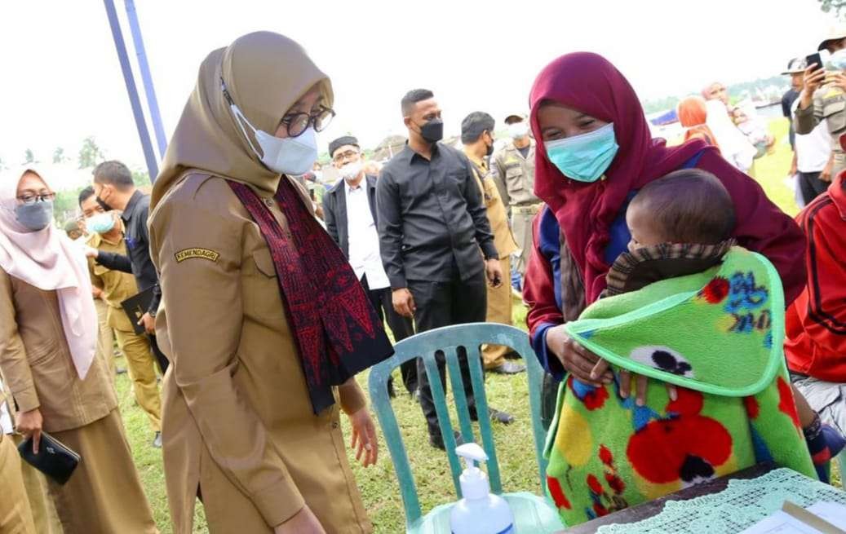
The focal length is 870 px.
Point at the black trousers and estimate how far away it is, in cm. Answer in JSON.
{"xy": [447, 315], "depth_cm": 460.6}
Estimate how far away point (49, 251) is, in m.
3.647
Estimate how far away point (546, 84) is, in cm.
253.5
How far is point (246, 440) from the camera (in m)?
2.288
